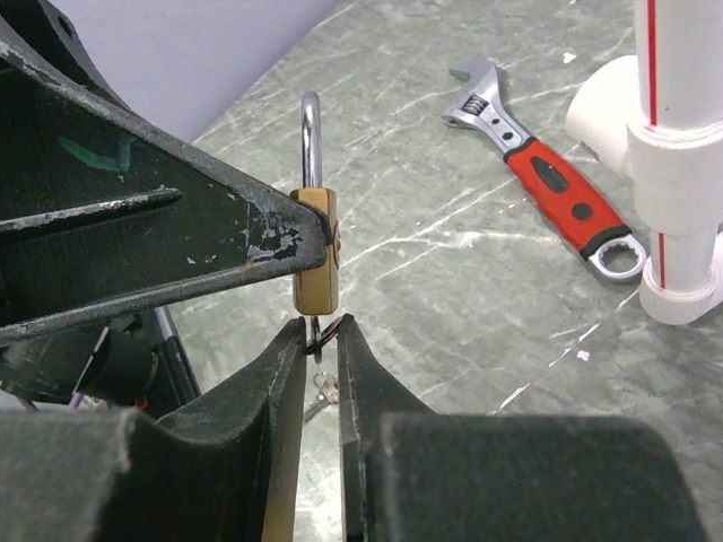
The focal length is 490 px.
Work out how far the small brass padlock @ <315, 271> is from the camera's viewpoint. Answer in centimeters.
About 11.9 cm from the camera.
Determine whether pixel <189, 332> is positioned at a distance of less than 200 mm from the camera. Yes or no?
no
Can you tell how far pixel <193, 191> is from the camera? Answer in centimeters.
It's 11.0 cm away.
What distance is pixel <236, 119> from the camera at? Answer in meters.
It's about 0.608 m away.
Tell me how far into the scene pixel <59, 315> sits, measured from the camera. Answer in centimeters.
10.1 cm, roughly.
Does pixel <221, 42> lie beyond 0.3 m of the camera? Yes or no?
yes
